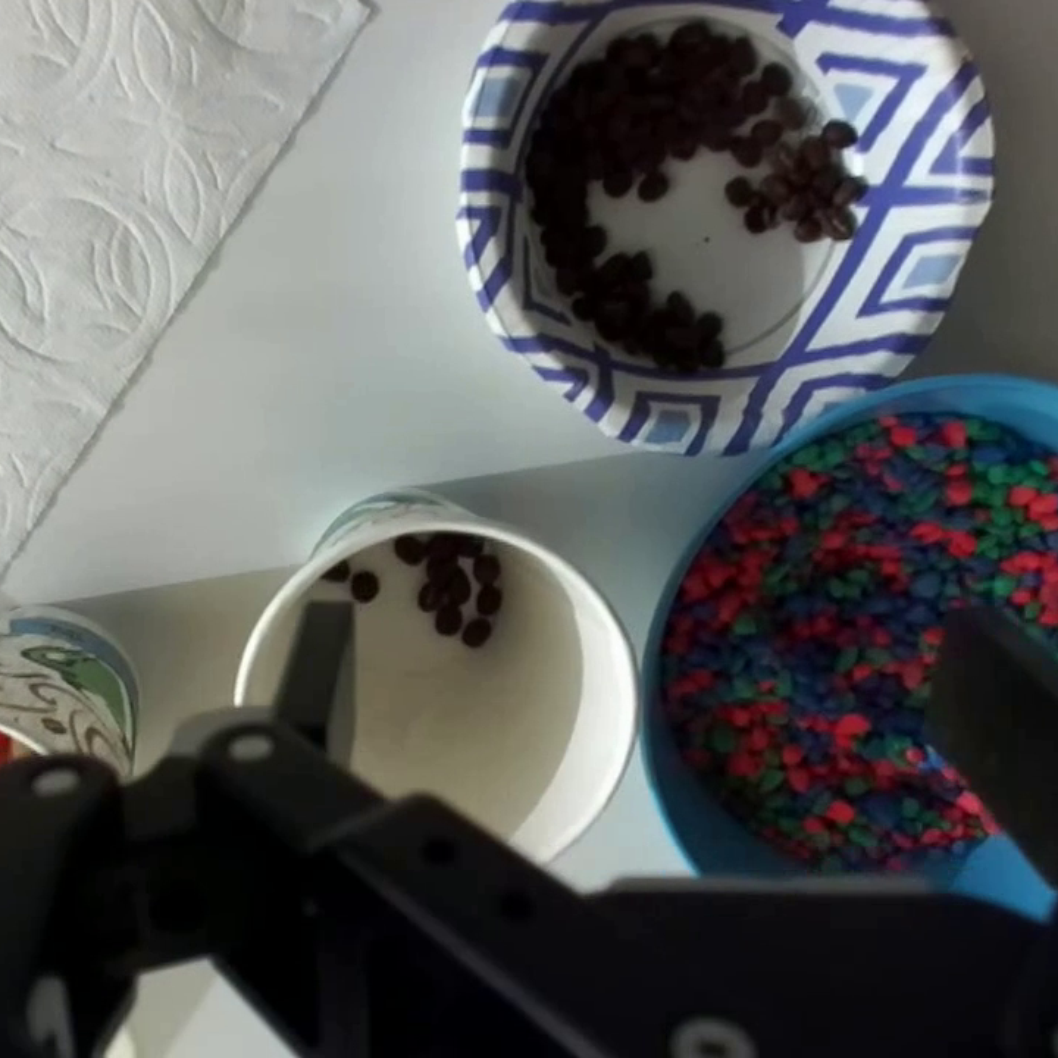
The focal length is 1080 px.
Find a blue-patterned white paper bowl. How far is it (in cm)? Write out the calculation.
Location: (832, 306)
Edge pixels: (457, 227), (977, 227)
Span in pixels = 977 - 457 = 520 px
Physical span ≈ 14.8 cm
Distance = focal length * physical span / span in pixels = 1080 * 14.8 / 520 = 30.7 cm
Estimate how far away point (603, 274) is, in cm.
32.7
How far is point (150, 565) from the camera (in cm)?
33.5
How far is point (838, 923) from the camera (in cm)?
9.2
